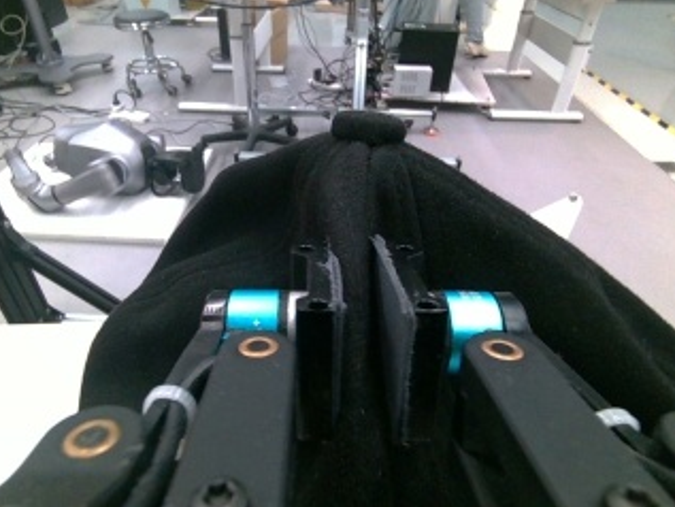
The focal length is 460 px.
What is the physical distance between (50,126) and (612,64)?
3.816m

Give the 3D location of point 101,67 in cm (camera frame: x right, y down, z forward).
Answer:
(-160.8, -126.9, 302.6)

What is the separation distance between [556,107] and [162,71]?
7.814 ft

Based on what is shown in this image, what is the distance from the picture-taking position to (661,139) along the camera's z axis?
2494 millimetres

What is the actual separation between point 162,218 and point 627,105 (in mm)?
2788

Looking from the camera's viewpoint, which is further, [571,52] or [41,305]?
[571,52]

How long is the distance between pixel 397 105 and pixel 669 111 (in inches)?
63.84

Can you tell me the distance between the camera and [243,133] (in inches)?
85.20

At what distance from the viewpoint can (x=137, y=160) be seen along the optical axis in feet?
5.569

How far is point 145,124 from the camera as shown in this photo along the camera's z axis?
240.0 cm

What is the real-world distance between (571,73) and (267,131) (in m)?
1.701

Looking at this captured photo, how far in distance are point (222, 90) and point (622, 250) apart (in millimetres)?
2300

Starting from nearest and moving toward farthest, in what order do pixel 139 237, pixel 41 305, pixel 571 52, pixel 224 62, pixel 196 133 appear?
1. pixel 41 305
2. pixel 139 237
3. pixel 196 133
4. pixel 571 52
5. pixel 224 62

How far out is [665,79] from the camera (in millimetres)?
3294

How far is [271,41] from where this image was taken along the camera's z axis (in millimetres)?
3195

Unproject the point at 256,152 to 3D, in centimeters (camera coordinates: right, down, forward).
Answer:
(-37.2, -46.4, 209.8)

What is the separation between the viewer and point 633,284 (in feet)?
5.151

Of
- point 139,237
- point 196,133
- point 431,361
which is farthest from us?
point 196,133

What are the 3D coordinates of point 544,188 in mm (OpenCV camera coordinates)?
(885, -280, 2044)

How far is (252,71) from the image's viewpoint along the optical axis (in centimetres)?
218.5

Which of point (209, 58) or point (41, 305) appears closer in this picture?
point (41, 305)

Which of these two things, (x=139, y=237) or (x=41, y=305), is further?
(x=139, y=237)

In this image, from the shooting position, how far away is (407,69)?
255.2cm
